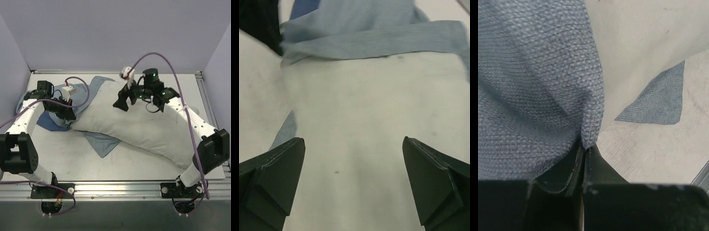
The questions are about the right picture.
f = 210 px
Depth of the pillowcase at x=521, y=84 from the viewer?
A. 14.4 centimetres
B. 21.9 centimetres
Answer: A
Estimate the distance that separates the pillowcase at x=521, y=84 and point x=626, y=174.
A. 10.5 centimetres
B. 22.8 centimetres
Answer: B
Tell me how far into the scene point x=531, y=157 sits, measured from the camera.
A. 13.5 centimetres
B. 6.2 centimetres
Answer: A
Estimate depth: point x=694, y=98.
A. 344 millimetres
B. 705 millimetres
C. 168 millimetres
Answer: A
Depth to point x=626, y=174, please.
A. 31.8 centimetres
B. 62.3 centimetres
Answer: A
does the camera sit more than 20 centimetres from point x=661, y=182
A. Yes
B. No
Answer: A
